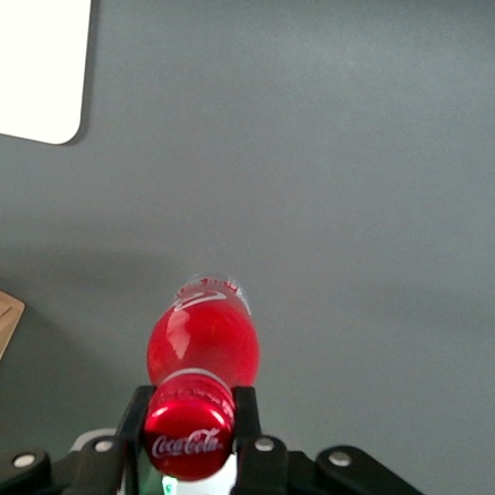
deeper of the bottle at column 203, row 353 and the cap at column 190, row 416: bottle
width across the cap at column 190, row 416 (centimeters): 2.5
